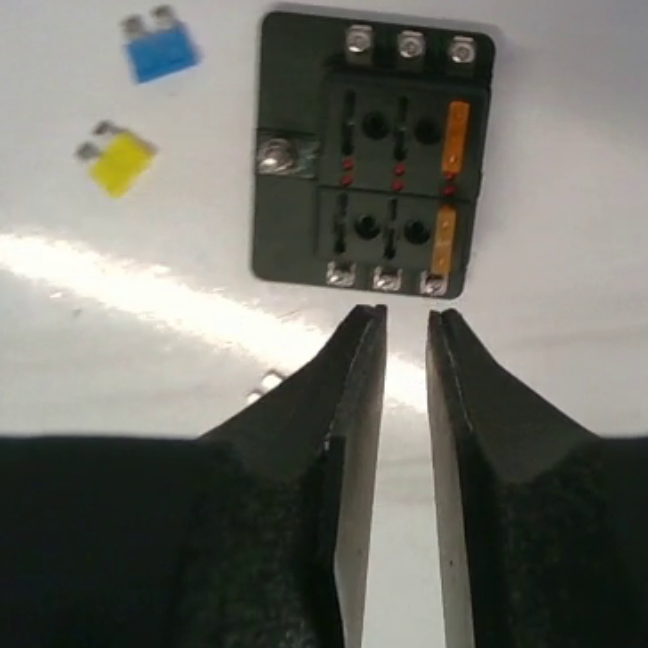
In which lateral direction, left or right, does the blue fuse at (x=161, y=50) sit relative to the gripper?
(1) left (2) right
1
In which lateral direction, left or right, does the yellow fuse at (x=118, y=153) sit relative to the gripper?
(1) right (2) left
2
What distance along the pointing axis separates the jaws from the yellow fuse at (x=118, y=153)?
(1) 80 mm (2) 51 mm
1
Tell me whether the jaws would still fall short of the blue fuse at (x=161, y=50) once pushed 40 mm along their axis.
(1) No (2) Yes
2
